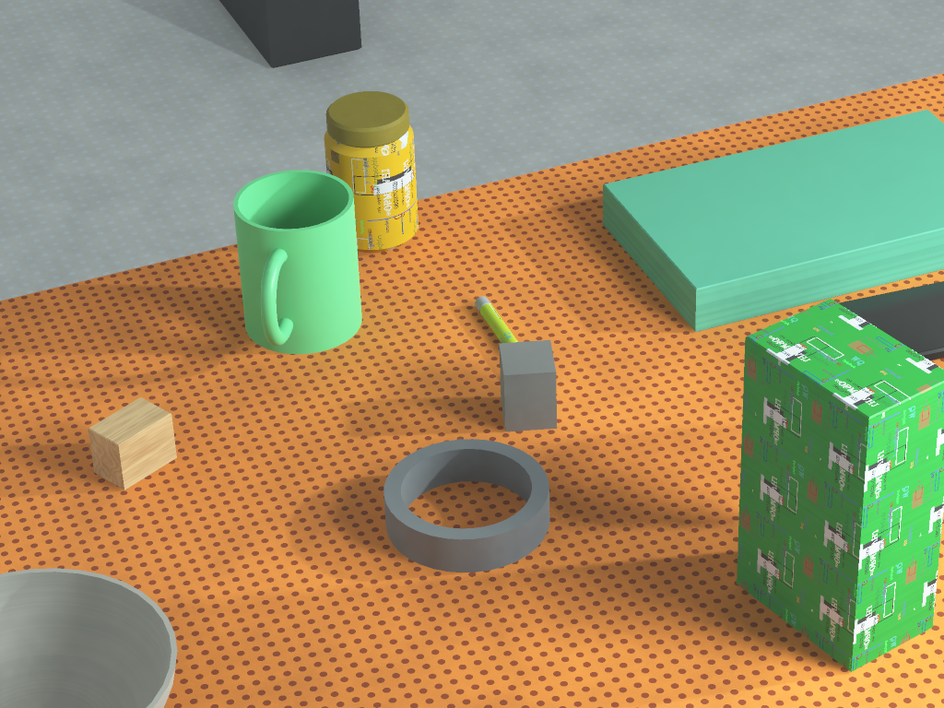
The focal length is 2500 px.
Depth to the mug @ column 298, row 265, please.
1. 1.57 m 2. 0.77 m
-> 1
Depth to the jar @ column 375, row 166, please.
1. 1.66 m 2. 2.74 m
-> 1
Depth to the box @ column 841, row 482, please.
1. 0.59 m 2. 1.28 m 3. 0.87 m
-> 2
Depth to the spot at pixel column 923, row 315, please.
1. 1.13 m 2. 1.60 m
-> 2
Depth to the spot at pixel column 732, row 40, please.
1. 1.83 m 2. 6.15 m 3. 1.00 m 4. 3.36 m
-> 4
